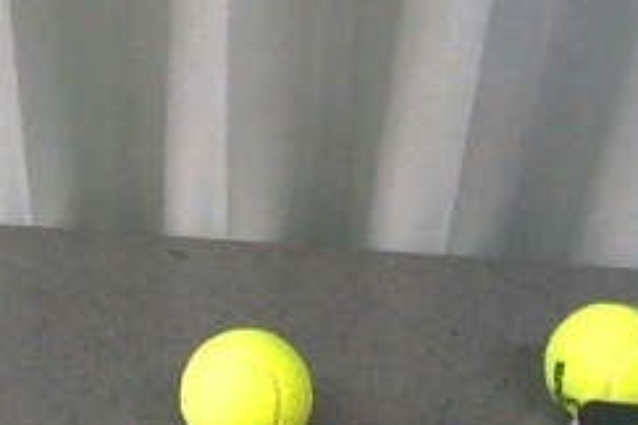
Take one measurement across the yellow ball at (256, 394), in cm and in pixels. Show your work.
Actual span ≈ 6.5 cm
Edges: (182, 394), (311, 394)
Apparent span = 311 - 182 = 129 px
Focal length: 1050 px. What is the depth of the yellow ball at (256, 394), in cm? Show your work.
Depth = focal length × actual span / apparent span = 1050 × 6.5 / 129 = 52.9 cm
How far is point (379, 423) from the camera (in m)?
0.579
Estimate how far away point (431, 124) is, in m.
0.699
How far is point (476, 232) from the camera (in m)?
0.748
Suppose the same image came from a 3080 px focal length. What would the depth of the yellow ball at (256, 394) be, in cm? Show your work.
Depth = focal length × actual span / apparent span = 3080 × 6.5 / 129 = 155.2 cm
